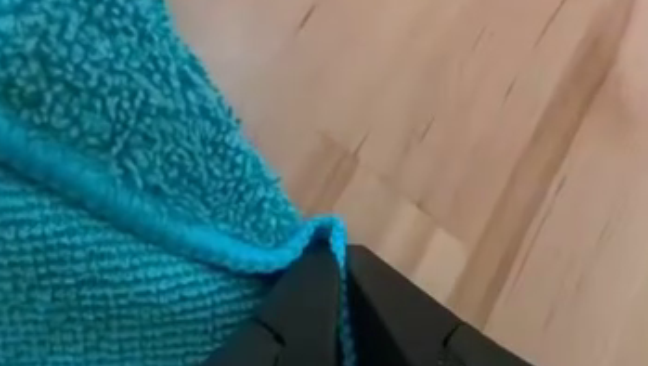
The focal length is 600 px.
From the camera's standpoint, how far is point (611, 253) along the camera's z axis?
14.2cm

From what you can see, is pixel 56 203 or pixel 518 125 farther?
pixel 518 125

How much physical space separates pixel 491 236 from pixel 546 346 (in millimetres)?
27

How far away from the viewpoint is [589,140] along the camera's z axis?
5.58 inches

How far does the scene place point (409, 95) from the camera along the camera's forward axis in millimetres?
123

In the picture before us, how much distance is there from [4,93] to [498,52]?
9.9 centimetres

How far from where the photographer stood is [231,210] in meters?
0.10

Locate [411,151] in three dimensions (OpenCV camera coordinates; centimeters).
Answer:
(1.7, -0.6, 12.2)

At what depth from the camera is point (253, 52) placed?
11.1 cm

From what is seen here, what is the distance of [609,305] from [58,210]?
119 mm

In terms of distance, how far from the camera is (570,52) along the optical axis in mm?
142

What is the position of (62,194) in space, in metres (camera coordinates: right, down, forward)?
(-0.040, 0.002, 0.089)

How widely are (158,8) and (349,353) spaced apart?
0.204 feet

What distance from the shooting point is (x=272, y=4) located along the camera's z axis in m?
0.11

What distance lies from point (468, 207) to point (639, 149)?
0.171ft

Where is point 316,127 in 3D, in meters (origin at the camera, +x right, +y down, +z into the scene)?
(-0.002, -0.011, 0.115)

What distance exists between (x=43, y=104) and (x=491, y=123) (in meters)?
0.09

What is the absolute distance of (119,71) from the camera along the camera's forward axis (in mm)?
92

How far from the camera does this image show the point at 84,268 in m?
0.09

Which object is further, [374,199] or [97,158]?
[374,199]
